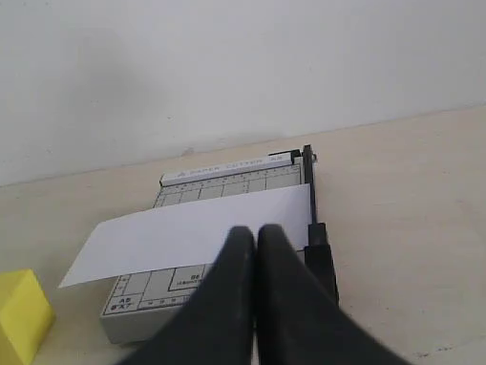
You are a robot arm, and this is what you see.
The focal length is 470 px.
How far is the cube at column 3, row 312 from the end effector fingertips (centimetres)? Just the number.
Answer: 37
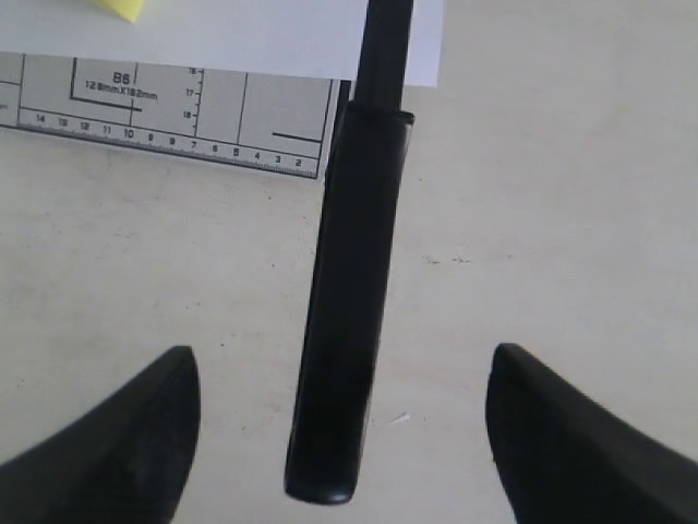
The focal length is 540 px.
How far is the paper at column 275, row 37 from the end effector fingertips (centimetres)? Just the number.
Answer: 19
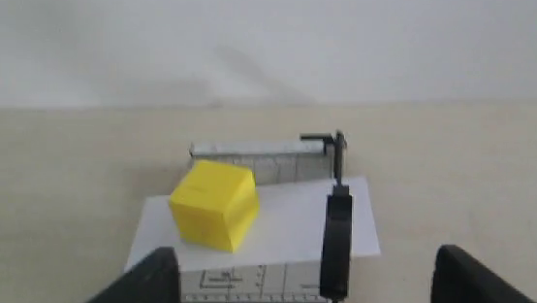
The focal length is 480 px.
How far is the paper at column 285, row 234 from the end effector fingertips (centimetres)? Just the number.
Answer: 37
